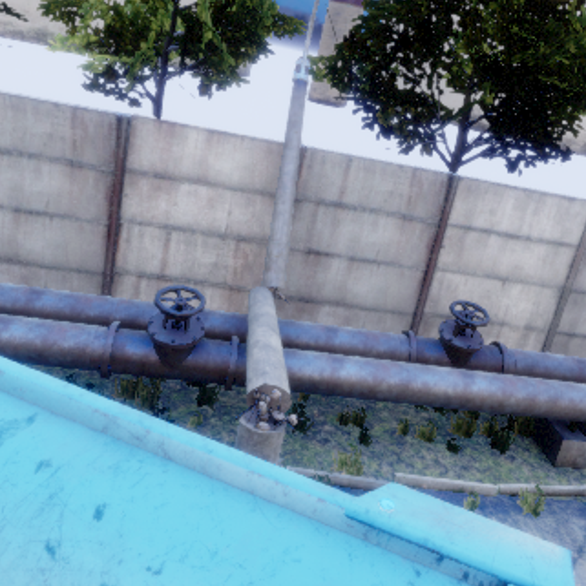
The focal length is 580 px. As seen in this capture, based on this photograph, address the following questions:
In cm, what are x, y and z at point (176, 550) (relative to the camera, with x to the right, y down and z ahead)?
(-62, 138, 345)

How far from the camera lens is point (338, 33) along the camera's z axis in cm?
6322

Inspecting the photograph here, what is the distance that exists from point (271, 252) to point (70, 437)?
5744 millimetres

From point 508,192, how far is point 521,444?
440 centimetres

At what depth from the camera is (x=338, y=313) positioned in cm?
1129

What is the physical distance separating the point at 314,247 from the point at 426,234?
211cm

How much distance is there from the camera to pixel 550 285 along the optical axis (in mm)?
11394

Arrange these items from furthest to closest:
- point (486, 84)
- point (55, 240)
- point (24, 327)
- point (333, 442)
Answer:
point (486, 84) → point (55, 240) → point (333, 442) → point (24, 327)

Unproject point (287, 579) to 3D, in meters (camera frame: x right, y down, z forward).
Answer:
(-0.01, 1.50, 3.34)

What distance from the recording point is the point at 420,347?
9.41 m

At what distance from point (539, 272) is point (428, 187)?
117 inches

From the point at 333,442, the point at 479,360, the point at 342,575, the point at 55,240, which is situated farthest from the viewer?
the point at 55,240

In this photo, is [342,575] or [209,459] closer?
[342,575]

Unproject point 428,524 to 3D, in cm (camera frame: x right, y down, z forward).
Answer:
(80, 133, 355)

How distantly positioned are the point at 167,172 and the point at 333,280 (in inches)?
141

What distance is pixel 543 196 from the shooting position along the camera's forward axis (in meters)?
10.6

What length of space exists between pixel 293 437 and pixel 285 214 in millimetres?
3408

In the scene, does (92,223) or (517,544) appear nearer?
(517,544)

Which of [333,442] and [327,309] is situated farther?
[327,309]

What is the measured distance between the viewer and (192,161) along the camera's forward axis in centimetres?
987

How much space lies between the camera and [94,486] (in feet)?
12.1

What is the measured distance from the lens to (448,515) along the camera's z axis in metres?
3.63

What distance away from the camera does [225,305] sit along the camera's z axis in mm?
11035
